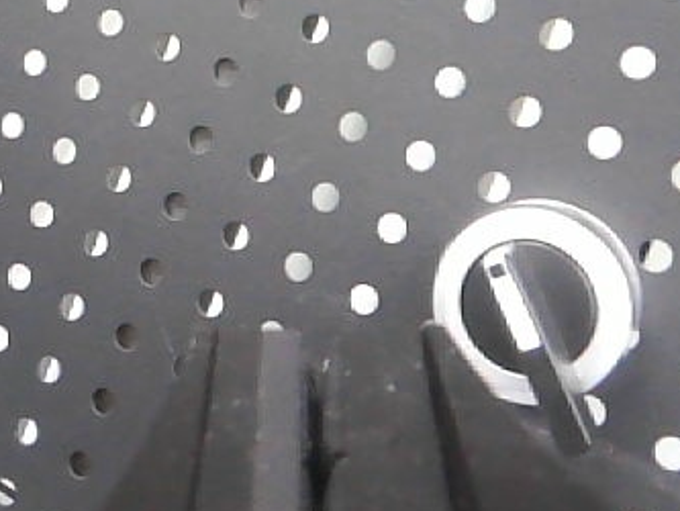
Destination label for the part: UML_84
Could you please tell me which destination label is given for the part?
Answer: UML_84
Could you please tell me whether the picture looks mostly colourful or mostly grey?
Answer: Mostly grey
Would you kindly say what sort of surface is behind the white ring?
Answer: A dark surface with holes
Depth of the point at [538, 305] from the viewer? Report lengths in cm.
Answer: Roughly 19.9 centimetres
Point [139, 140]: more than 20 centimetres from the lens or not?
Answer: Yes
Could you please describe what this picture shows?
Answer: A white ring-shaped object with a dark centre and a bar across it sits against a dark surface full of round holes, with dark gripper parts at the bottom edge.
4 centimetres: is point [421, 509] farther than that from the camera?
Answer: Yes
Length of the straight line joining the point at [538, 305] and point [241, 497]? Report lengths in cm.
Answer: Roughly 12.2 centimetres
